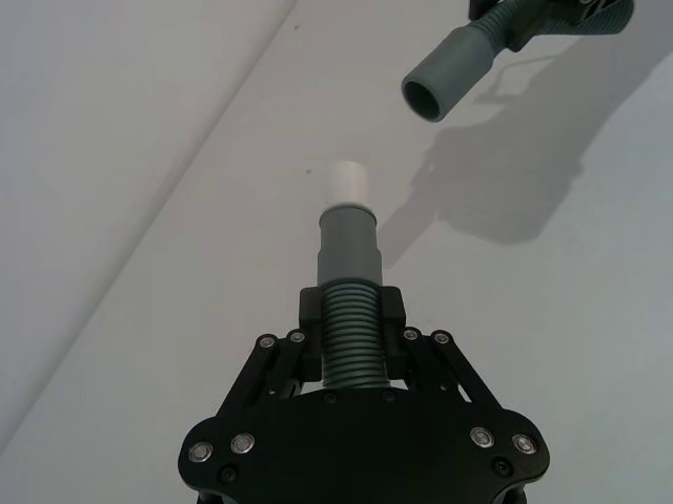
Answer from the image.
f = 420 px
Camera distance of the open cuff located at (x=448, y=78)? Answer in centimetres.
About 18.6 centimeters from the camera.
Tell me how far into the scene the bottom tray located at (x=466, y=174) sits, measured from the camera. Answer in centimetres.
I can't find the bottom tray in this picture.
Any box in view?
no
